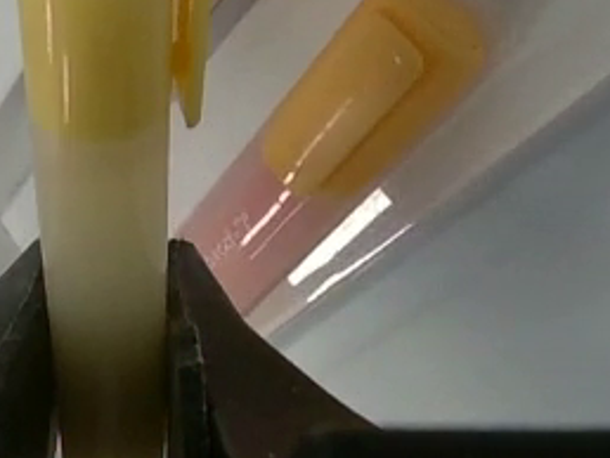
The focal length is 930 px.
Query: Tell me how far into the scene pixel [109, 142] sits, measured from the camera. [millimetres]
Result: approx. 86 millimetres
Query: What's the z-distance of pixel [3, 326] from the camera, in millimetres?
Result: approx. 102 millimetres
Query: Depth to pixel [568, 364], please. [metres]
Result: approx. 0.185 metres
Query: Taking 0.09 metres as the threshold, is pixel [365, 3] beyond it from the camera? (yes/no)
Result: yes
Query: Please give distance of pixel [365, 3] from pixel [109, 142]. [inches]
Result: approx. 3.6 inches
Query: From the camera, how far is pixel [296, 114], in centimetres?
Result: approx. 17.9 centimetres
